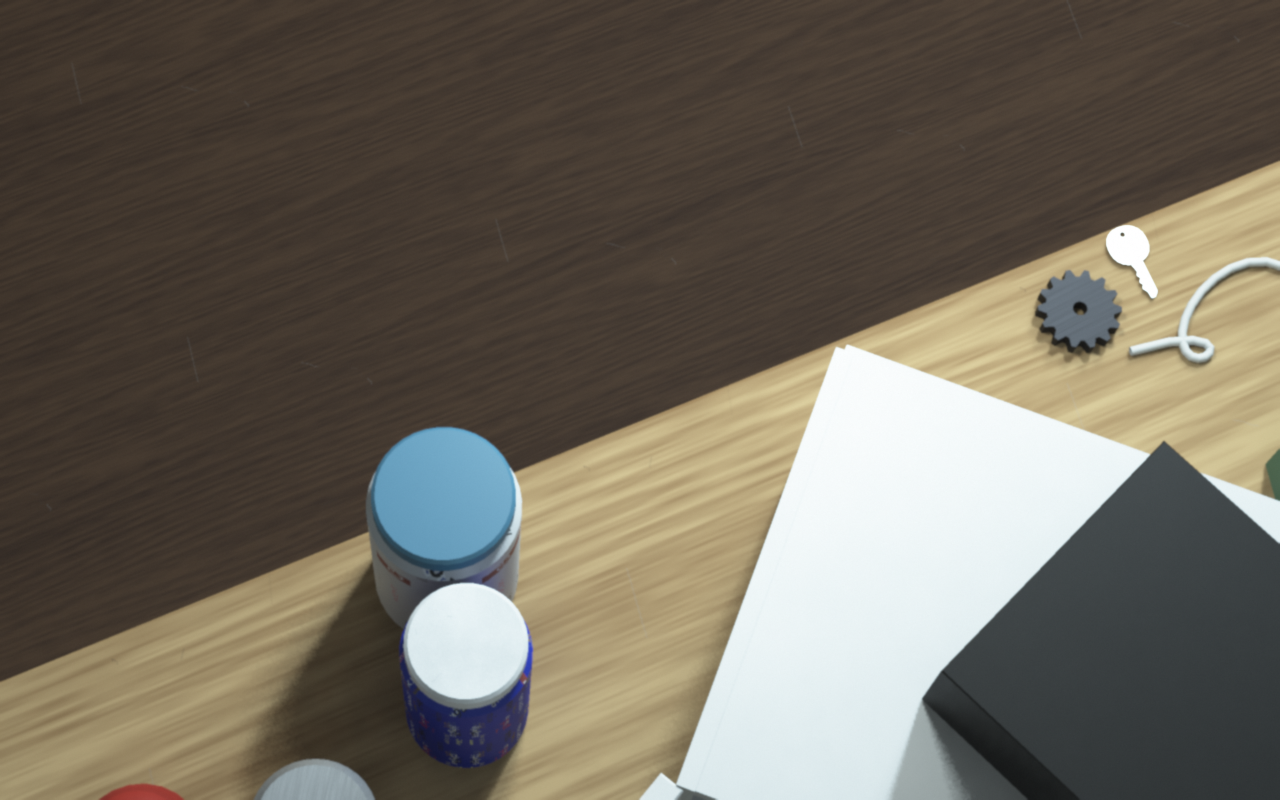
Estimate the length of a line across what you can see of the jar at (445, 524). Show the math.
True size ≈ 8.3 cm
Endpoints: (433, 428), (454, 584)
Size in pixels = √((454 - 433)² + (584 - 428)²) = 157 px
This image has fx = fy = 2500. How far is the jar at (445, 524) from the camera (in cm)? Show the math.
Distance = focal length × true size / size in pixels = 2500 × 8.3 / 157 = 132.2 cm
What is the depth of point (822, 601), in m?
1.248
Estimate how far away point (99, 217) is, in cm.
238.5
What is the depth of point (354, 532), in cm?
229.0
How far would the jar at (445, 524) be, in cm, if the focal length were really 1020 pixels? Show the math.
Distance = focal length × true size / size in pixels = 1020 × 8.3 / 157 = 53.9 cm
